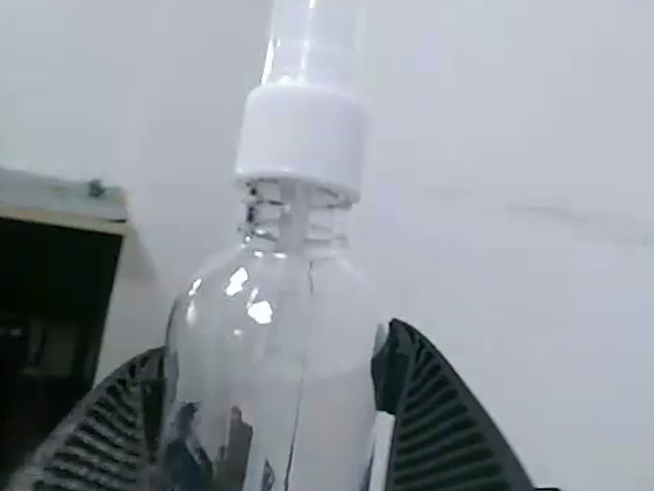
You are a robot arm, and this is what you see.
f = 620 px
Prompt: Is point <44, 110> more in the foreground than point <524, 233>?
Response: no

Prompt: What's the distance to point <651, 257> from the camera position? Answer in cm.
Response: 54.0

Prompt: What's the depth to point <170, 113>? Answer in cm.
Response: 174.1

